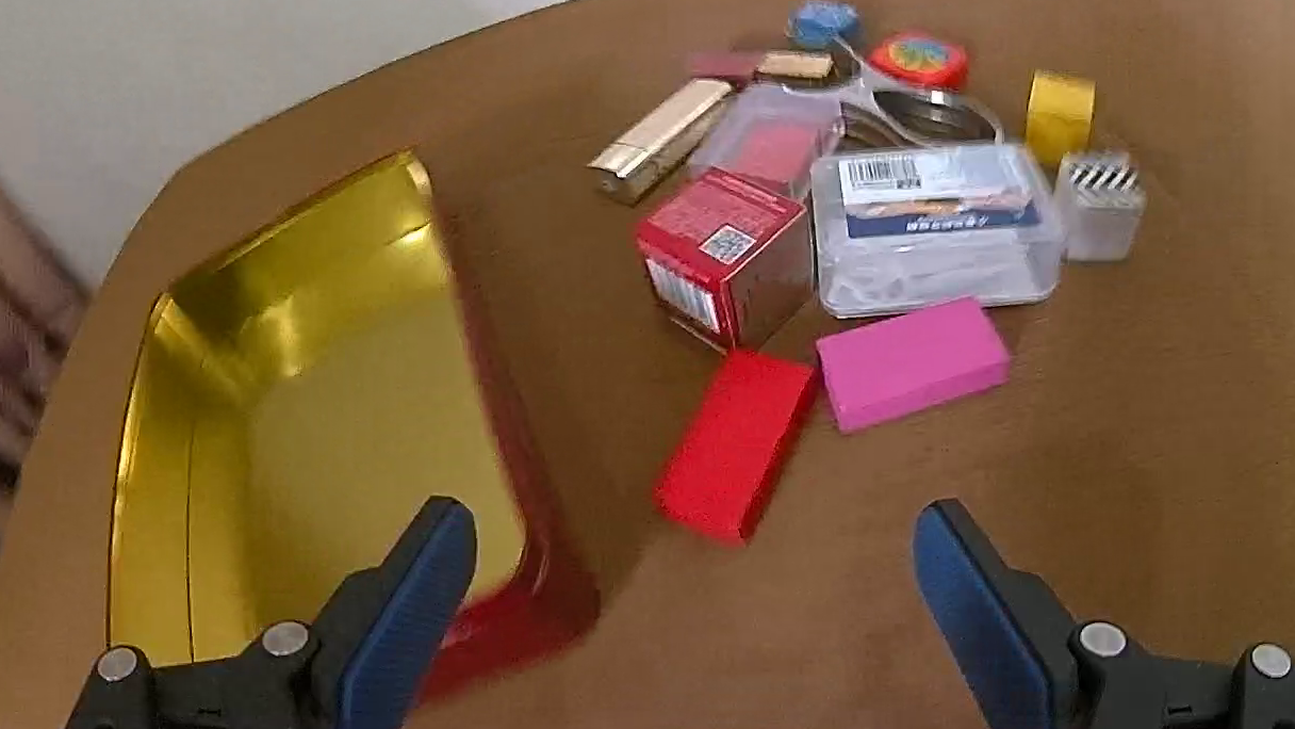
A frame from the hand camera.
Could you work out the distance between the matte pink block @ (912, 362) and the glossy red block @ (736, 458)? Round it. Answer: About 6 cm.
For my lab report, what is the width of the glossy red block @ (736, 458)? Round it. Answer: About 3 cm.
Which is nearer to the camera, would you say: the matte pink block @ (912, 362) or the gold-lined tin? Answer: The matte pink block.
